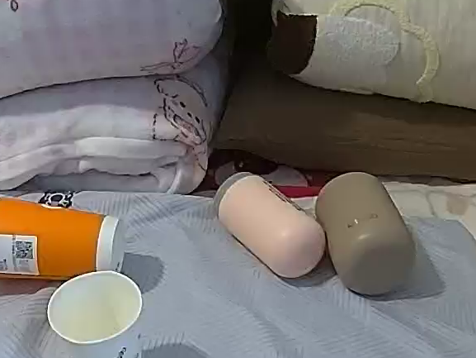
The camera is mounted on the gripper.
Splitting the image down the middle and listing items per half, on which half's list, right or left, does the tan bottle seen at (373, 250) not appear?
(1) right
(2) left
(2) left
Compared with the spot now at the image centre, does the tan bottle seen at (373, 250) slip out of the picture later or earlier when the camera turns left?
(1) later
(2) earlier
(2) earlier
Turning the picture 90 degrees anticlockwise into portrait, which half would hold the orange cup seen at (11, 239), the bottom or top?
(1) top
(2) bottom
(2) bottom
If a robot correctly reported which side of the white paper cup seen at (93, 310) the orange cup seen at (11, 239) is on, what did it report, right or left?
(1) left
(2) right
(1) left
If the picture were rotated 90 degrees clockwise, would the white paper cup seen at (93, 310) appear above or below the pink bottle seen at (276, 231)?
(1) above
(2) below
(1) above
